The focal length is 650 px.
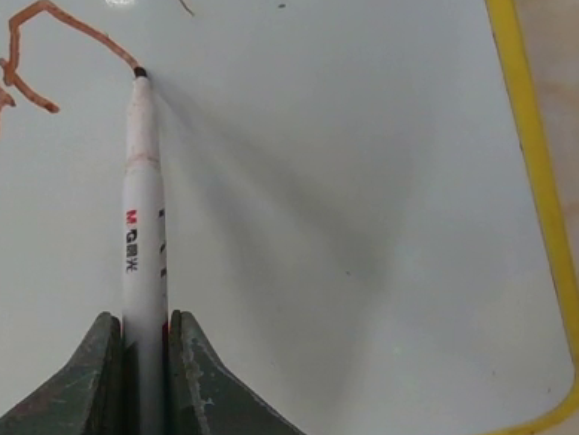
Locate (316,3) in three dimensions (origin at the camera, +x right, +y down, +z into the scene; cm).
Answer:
(0.6, -5.1, 16.0)

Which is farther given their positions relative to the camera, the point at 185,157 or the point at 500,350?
the point at 500,350

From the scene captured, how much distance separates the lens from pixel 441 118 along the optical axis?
0.177 meters

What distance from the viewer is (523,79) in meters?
0.173

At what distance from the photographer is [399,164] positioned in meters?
0.183

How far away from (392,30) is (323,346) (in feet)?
0.331

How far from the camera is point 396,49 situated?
0.549ft

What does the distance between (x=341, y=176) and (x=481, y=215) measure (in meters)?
0.041

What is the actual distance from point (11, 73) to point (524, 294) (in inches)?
6.37

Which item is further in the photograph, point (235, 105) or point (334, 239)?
point (334, 239)

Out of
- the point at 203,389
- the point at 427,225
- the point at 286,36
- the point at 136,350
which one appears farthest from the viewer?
the point at 427,225

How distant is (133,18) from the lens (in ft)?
0.518

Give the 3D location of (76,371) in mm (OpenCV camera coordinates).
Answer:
(-34, 25, 99)

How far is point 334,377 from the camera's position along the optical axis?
0.725 feet

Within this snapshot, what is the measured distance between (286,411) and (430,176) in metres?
0.098

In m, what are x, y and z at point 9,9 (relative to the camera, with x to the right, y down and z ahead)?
(-0.070, -0.053, 0.154)

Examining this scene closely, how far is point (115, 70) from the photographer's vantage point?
0.164 m

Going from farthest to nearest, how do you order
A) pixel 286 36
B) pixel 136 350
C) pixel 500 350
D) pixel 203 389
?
1. pixel 500 350
2. pixel 286 36
3. pixel 136 350
4. pixel 203 389

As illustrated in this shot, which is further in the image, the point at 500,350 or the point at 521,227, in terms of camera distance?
the point at 500,350

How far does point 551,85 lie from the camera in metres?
0.320

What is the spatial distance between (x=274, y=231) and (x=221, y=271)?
21 mm

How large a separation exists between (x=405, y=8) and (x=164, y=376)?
104mm

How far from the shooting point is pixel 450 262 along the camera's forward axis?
20.0cm
